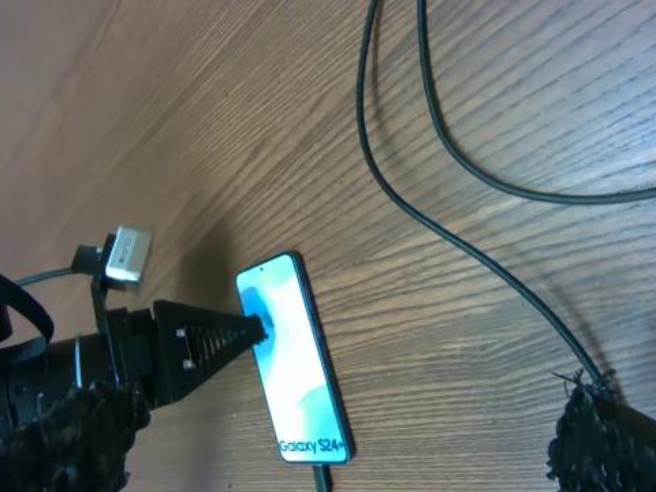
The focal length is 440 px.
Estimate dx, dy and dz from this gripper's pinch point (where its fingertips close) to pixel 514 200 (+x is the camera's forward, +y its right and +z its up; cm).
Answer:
(14.0, 9.6, 5.9)

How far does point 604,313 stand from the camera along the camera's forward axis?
0.210 m

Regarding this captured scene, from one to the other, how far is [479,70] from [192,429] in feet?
1.373

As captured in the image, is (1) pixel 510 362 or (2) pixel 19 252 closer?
(1) pixel 510 362

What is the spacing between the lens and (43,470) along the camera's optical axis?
6.9 centimetres

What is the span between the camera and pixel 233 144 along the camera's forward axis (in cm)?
38.0

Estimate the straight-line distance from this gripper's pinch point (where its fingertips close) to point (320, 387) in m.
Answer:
0.240

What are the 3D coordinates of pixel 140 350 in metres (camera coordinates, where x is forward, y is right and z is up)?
(0.287, -0.119, -0.066)

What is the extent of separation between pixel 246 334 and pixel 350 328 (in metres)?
0.080

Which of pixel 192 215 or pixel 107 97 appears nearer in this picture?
pixel 192 215

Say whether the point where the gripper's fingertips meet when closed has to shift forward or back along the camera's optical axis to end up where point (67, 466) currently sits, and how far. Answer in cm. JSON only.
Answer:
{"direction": "back", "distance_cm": 1.9}

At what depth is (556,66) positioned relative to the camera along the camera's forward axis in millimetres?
216

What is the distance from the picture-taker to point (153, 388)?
0.287 m

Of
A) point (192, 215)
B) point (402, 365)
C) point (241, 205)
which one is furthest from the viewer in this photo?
point (192, 215)

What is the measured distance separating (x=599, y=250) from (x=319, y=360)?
197 millimetres

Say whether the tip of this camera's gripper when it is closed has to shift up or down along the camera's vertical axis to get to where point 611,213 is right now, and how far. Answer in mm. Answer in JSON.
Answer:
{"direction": "up", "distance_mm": 50}

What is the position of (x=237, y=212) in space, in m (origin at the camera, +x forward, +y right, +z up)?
(0.384, -0.077, 0.029)

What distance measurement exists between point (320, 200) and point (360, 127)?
0.061m

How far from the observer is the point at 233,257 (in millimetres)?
391

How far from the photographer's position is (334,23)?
0.994 feet

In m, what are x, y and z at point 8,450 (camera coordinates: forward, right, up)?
(0.064, -0.045, -0.029)

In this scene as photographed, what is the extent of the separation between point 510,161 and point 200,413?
1.216ft

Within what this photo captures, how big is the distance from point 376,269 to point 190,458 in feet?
1.027

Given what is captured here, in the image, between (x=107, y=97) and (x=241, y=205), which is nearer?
(x=241, y=205)

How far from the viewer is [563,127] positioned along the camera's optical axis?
0.709ft

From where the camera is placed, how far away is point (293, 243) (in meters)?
0.343

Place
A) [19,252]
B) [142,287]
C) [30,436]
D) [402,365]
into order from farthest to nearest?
[19,252] → [142,287] → [402,365] → [30,436]
